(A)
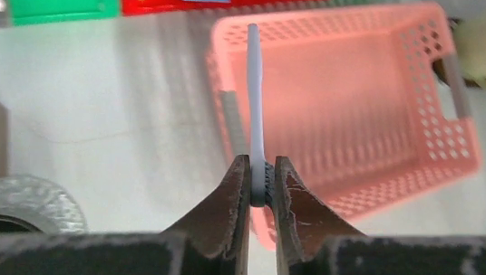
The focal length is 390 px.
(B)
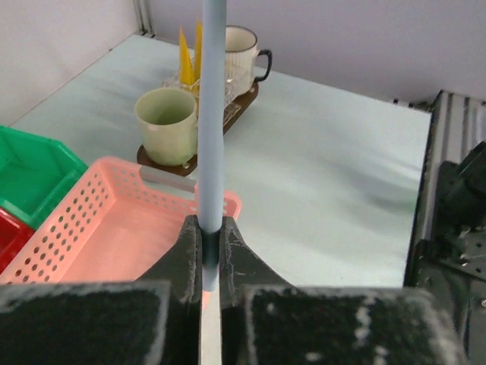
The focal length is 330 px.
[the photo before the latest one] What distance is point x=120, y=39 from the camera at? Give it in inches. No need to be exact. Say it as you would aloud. Fifteen inches.
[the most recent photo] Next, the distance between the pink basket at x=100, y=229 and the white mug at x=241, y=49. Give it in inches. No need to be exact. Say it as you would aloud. Fifteen inches.
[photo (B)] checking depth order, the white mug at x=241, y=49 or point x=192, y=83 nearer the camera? Point x=192, y=83.
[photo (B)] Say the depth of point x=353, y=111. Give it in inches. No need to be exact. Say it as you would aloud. Twenty-five inches.
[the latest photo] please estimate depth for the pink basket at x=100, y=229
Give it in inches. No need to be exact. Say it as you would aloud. Eighteen inches.
